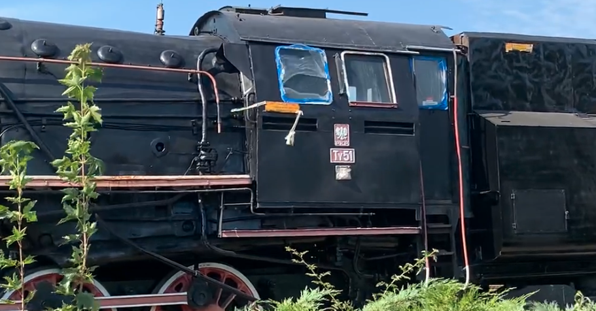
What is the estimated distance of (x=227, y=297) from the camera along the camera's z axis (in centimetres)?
830

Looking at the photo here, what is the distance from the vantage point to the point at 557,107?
10164 mm

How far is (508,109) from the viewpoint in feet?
32.3

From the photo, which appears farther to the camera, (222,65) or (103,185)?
(222,65)

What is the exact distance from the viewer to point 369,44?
8.72m

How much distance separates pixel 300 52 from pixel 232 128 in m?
0.98

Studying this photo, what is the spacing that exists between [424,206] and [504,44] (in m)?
2.40

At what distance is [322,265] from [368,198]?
79 centimetres

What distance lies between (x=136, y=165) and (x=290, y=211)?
1485mm

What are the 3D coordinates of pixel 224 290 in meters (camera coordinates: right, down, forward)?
(-0.68, 1.25, 8.17)

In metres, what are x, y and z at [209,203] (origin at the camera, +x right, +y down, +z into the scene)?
(-0.82, 0.44, 8.07)

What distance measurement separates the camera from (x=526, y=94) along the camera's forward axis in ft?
32.8

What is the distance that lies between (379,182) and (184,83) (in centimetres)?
211

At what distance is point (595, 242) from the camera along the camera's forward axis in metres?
9.37

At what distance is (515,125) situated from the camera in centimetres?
906

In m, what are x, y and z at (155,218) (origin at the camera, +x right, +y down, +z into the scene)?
(-1.29, 0.57, 7.96)

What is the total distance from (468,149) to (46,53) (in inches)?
171

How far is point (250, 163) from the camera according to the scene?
816 centimetres

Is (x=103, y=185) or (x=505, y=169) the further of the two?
(x=505, y=169)

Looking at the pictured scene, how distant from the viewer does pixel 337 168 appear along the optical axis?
8.27 meters
